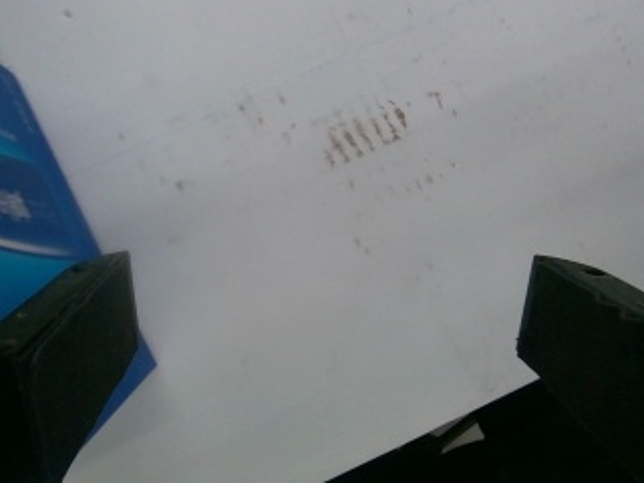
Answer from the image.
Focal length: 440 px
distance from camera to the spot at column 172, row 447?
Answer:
322 millimetres
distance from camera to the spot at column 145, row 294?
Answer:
319 millimetres
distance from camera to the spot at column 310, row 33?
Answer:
339 millimetres
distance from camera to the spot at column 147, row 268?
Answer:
319 millimetres
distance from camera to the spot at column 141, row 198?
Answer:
318 millimetres
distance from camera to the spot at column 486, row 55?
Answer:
362 millimetres
